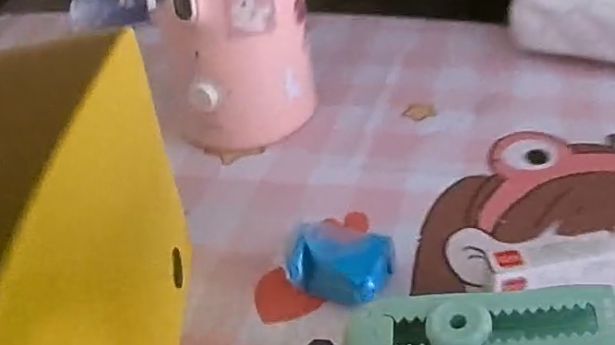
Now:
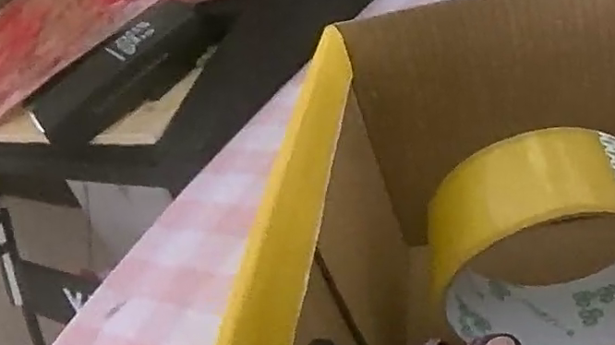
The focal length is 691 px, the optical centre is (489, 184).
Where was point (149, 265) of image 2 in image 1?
out of view
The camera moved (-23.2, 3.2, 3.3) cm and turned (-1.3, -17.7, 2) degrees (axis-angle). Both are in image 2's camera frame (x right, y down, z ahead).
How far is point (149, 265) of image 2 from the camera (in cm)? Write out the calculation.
Match in image 1: out of view, so can't triangulate
Depth: about 35.2 cm
